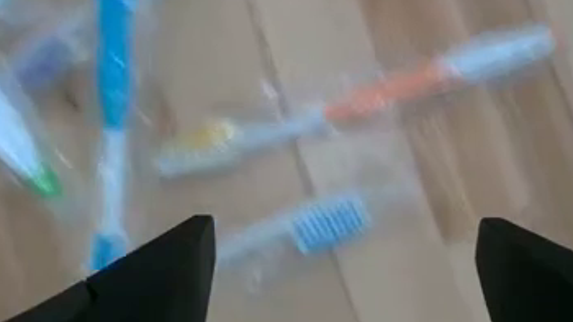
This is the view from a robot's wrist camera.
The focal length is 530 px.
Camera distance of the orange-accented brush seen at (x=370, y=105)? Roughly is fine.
8 in

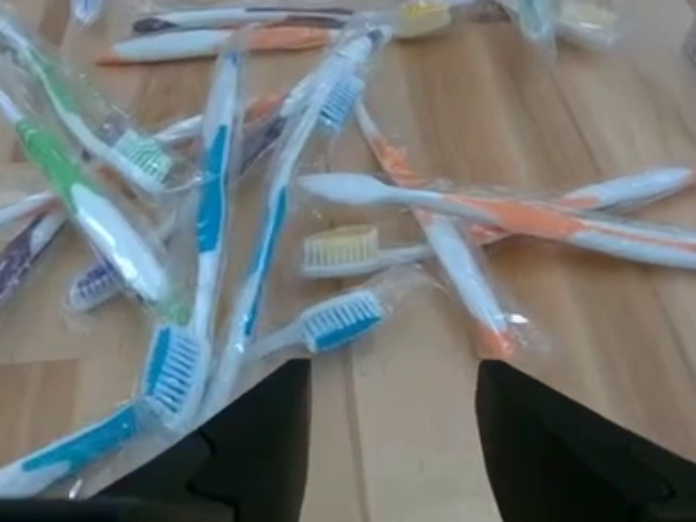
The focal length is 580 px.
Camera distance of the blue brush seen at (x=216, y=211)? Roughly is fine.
8 in

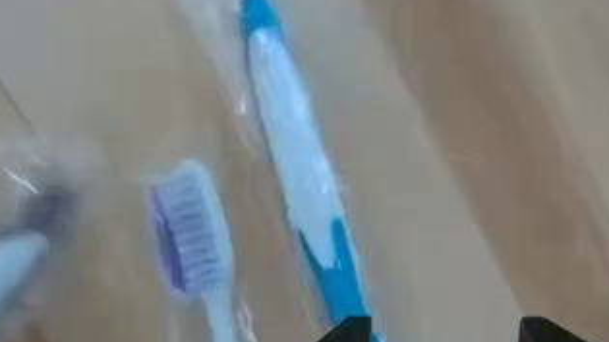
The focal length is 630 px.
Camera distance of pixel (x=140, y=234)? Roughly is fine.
6 in

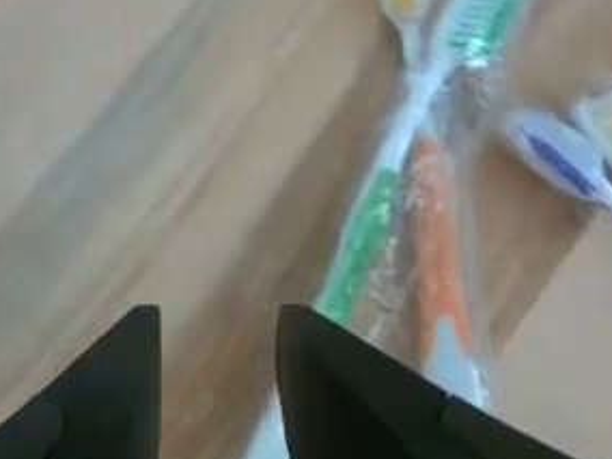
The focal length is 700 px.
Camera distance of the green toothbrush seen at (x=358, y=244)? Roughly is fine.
8 in

